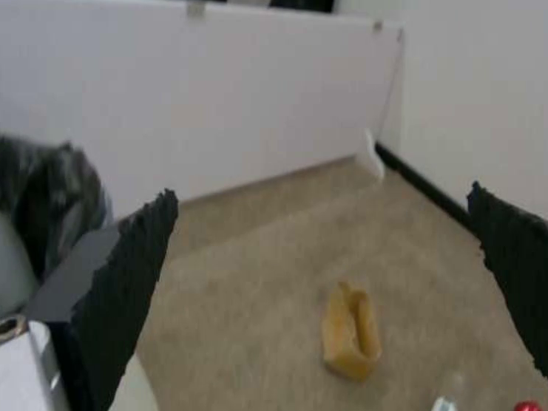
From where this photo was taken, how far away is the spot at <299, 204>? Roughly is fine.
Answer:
115 centimeters.
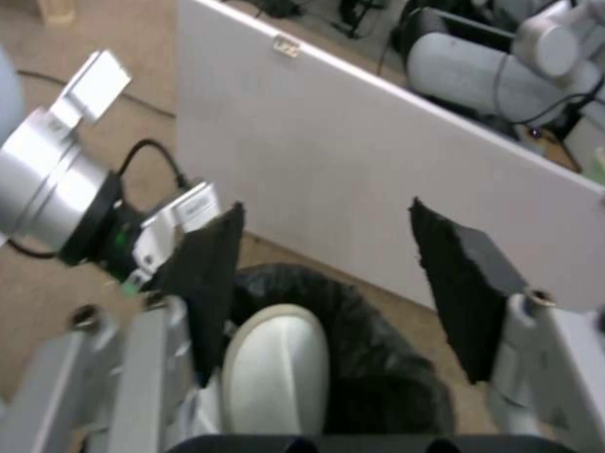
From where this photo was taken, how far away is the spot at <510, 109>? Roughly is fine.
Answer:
100 centimeters.
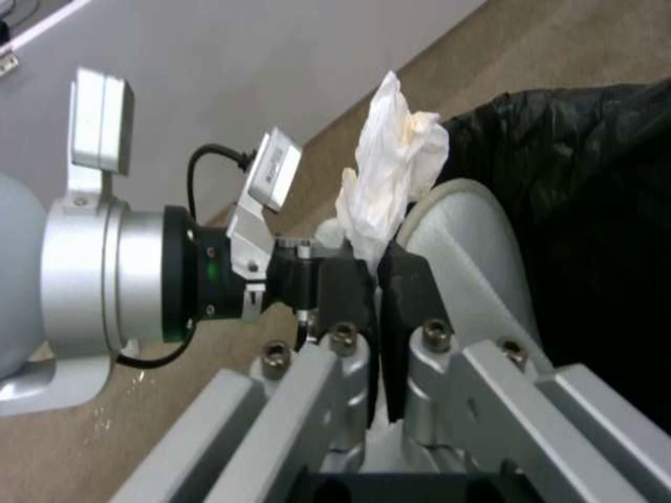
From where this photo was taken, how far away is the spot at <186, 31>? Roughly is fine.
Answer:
59 centimeters.
